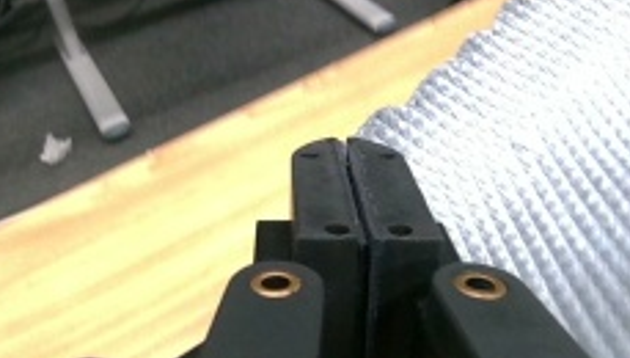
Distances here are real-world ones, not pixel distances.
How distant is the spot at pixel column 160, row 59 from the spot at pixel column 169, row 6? 0.9ft
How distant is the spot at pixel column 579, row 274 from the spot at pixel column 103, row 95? 4.6ft
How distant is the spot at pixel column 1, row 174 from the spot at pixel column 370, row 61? 3.6ft
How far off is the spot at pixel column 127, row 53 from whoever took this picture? 5.1ft
